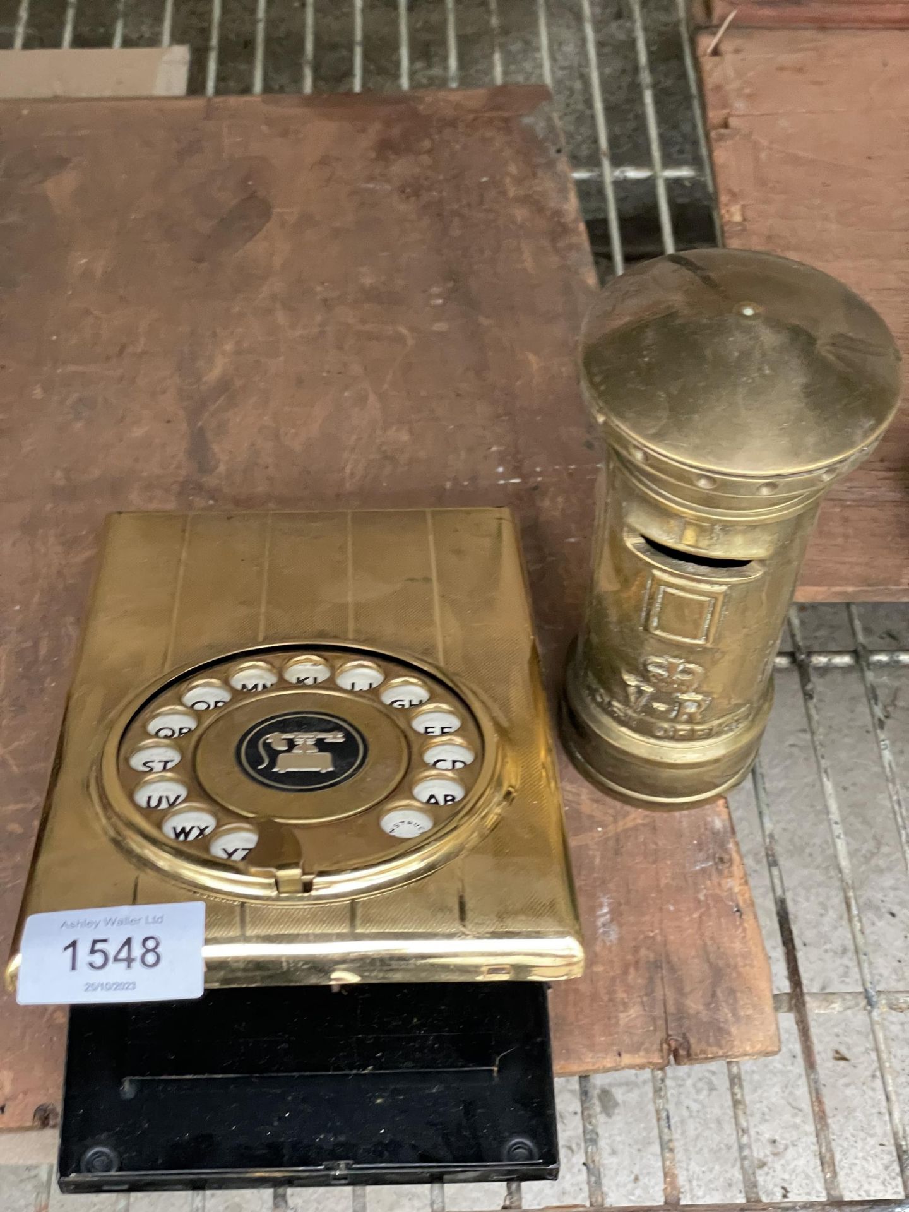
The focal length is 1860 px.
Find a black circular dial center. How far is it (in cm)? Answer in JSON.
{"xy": [302, 752], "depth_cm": 61.2}
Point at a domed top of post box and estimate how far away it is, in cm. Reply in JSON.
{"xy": [738, 375], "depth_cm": 56.2}
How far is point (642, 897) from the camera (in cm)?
67.4
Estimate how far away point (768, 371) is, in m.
0.562
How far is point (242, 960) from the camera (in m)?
0.567
